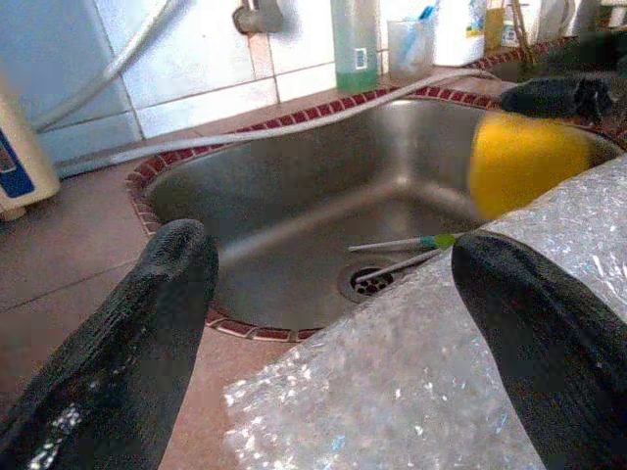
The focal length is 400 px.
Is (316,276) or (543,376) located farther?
(316,276)

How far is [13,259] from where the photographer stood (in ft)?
0.93

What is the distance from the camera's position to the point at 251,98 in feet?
1.79

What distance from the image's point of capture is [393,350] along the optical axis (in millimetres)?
132

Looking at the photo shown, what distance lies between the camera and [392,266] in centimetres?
47.1

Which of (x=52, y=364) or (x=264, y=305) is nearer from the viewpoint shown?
(x=52, y=364)

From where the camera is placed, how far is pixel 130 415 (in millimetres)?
60

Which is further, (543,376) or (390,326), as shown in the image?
(390,326)

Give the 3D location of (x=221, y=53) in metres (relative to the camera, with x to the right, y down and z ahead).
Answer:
(-0.119, -0.231, 0.500)

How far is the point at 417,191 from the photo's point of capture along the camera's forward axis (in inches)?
23.01

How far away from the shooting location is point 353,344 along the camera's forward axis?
0.13 m

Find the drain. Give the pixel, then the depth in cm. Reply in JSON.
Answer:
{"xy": [371, 280], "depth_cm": 46.3}

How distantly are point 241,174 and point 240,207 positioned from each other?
4.0 centimetres

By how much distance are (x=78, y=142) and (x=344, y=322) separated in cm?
43.9

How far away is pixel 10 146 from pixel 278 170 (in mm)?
272

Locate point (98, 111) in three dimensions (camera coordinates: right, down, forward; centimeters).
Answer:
(-24.8, -14.2, 44.9)

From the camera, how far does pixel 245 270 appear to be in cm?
47.9

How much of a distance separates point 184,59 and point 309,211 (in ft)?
0.80
